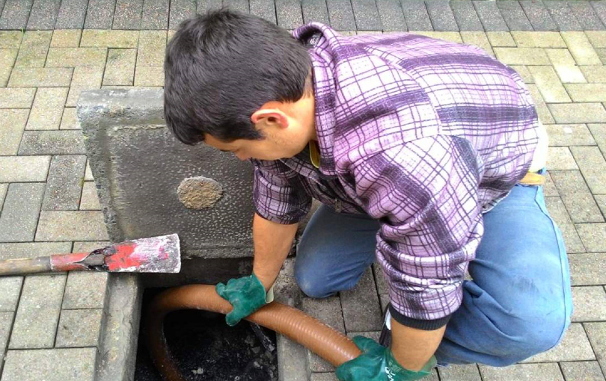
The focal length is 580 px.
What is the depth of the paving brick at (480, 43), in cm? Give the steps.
Edges: (460, 33), (493, 49)
Physical span ≈ 23.0 cm
Span in pixels = √((493 - 460)² + (49 - 33)²) = 37 px
Distance from the camera = focal length · physical span / span in pixels = 580 · 23.0 / 37 = 360.5 cm
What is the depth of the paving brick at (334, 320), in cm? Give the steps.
Edges: (320, 299), (332, 374)
Physical span ≈ 31.7 cm
Span in pixels = √((332 - 320)² + (374 - 299)²) = 76 px
Distance from the camera = focal length · physical span / span in pixels = 580 · 31.7 / 76 = 241.9 cm
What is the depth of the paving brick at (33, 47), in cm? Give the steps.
Edges: (33, 31), (33, 67)
Physical span ≈ 21.0 cm
Span in pixels = 67 - 31 = 36 px
Distance from the camera = focal length · physical span / span in pixels = 580 · 21.0 / 36 = 338.3 cm
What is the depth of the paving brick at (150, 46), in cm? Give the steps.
Edges: (152, 31), (152, 66)
Physical span ≈ 20.8 cm
Span in pixels = 66 - 31 = 35 px
Distance from the camera = focal length · physical span / span in pixels = 580 · 20.8 / 35 = 344.7 cm
